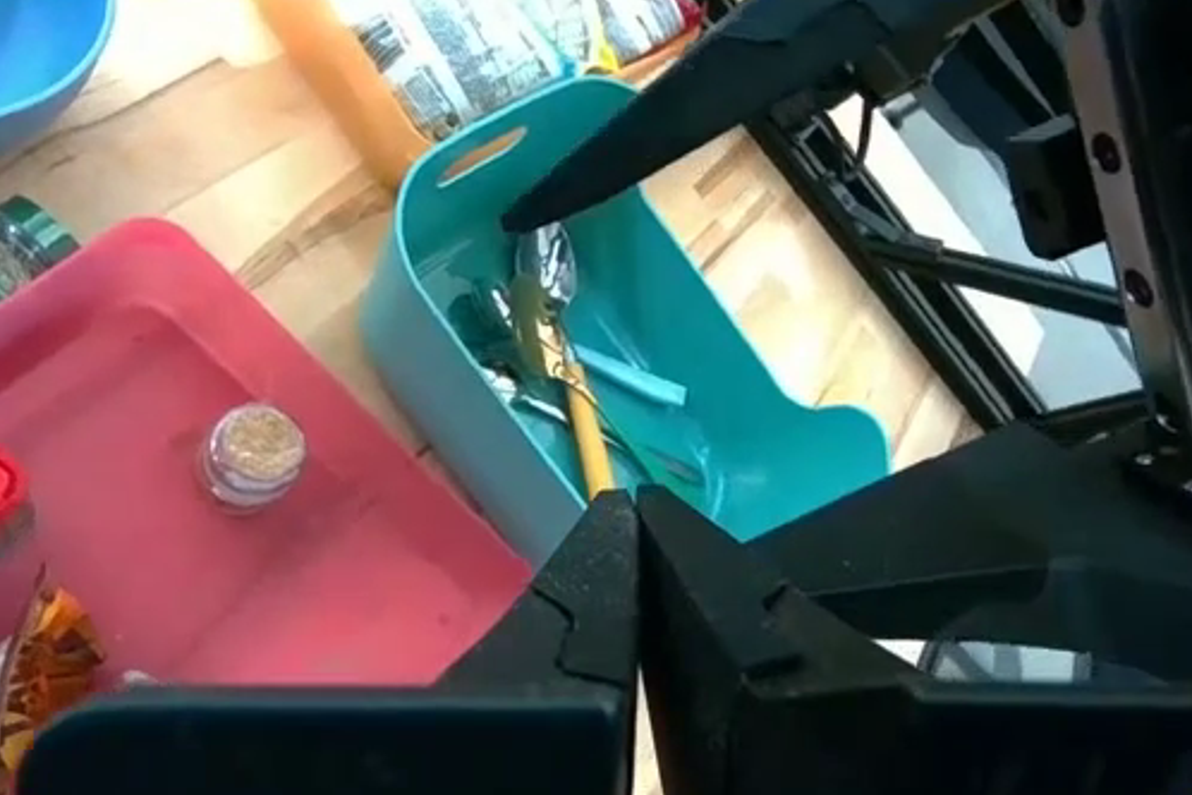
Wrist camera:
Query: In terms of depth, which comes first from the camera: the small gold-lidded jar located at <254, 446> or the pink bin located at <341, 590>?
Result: The small gold-lidded jar
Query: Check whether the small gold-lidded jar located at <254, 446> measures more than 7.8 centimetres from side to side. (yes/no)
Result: No
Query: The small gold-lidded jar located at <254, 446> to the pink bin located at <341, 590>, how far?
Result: 3.7 inches
